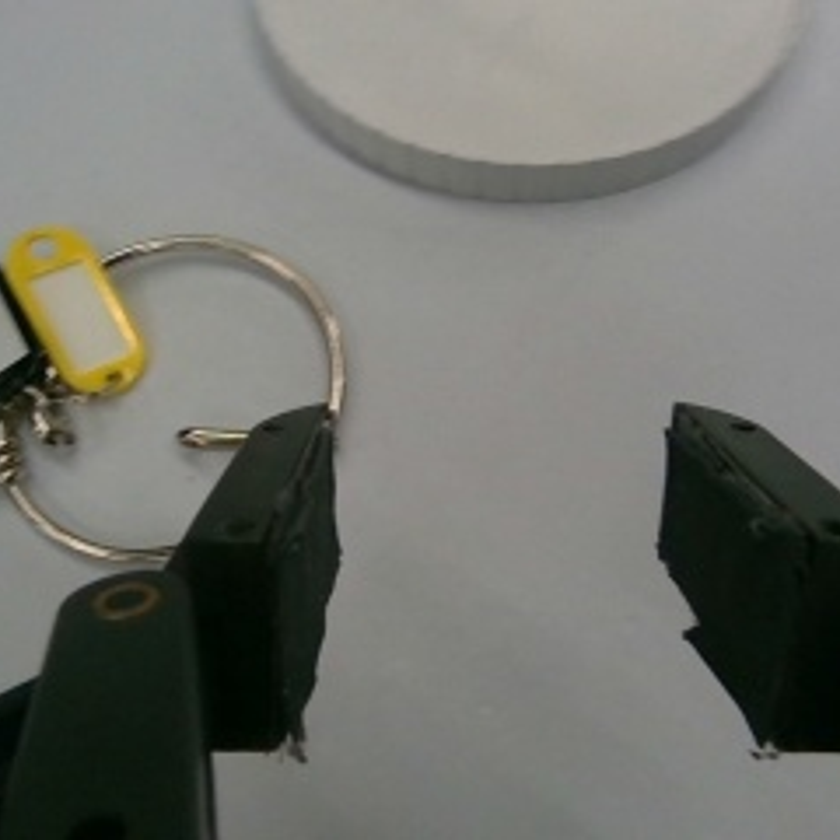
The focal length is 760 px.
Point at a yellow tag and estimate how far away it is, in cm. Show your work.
Pixel: (57, 281)
Edge pixels: (38, 331), (114, 288)
Size in pixels = sqrt((114 - 38)^2 + (331 - 288)^2) = 87 px
Real size ≈ 2.1 cm
Depth = focal length * real size / size in pixels = 760 * 2.1 / 87 = 18.3 cm
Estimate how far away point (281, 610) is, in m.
0.072
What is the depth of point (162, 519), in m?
0.186
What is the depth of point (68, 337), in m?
0.192
